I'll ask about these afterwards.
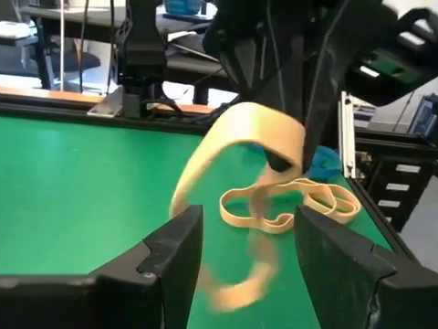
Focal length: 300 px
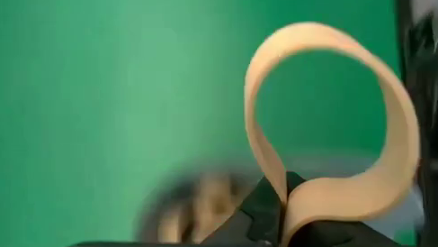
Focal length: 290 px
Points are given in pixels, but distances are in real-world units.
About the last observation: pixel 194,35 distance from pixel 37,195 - 22.3 cm
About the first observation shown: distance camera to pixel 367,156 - 56.7 cm
